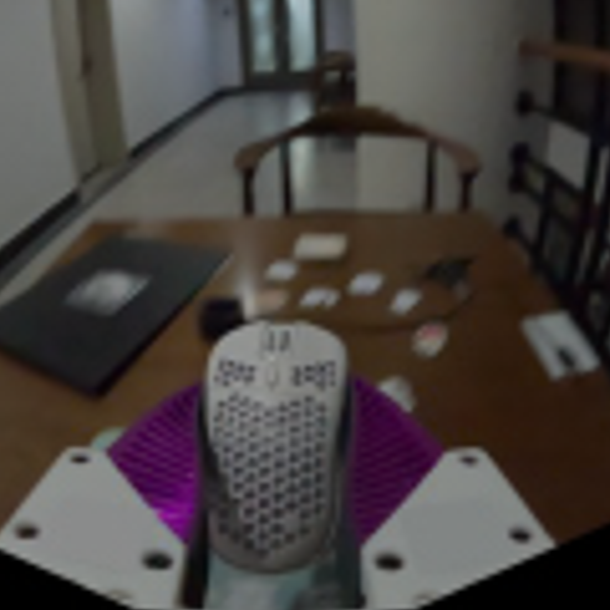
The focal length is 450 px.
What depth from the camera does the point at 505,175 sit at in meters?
1.491

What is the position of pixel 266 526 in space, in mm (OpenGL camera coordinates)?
(-10, -70, -126)

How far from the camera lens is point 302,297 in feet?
1.774

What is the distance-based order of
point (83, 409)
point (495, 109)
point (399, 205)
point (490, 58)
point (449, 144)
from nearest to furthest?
point (83, 409)
point (449, 144)
point (490, 58)
point (495, 109)
point (399, 205)

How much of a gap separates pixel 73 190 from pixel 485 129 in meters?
2.736

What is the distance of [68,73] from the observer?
2.768 metres

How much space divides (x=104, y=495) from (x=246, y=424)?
0.052 m

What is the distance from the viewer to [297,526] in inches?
5.00

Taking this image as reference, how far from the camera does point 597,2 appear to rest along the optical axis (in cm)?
357.0

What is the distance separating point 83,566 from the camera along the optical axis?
0.215 feet

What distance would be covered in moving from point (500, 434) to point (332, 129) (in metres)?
1.204

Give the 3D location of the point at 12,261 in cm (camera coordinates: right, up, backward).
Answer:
(-170.0, 18.2, -219.4)

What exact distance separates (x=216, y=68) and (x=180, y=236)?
6.790 meters

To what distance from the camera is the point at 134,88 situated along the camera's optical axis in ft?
11.844

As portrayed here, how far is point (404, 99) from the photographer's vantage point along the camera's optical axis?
1486 millimetres

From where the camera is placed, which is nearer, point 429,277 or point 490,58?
point 429,277

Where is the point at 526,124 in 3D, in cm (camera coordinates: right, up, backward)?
(82.7, 61.9, -139.0)

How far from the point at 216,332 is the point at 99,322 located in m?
0.143

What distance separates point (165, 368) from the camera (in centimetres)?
43.8

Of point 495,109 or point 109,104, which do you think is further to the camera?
point 109,104

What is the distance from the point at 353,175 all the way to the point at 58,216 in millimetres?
2227

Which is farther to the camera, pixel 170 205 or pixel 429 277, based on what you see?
pixel 170 205

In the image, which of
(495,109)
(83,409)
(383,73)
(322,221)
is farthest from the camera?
(383,73)
